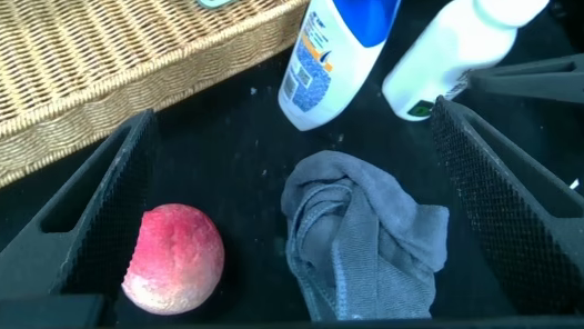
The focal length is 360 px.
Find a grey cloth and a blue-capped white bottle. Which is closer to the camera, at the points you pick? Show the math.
Grey cloth: pixel (366, 249), depth ~ 22.2 cm
Blue-capped white bottle: pixel (352, 11), depth ~ 19.7 cm
Compare the depths: 19.7 < 22.2
Closer: blue-capped white bottle
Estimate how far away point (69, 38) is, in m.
0.32
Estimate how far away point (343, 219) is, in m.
0.24
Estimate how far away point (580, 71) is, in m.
0.21
